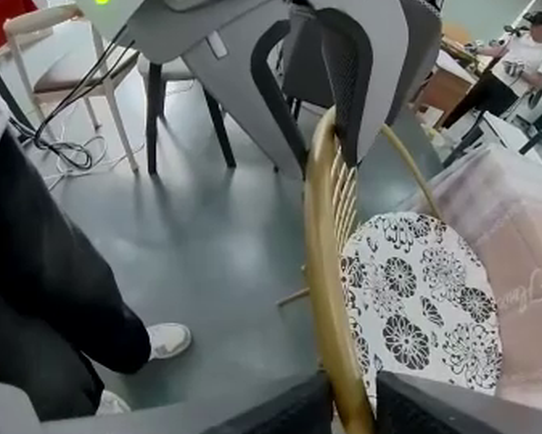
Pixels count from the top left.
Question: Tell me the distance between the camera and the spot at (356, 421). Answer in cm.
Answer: Somewhere near 8.3 centimetres.

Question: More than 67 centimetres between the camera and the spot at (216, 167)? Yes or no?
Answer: yes

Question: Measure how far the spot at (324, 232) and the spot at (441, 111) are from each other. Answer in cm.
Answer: That's roughly 244.4 centimetres.

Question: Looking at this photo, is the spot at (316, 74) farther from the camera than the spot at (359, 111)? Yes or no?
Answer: yes

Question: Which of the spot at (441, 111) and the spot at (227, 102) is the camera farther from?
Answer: It would be the spot at (441, 111).

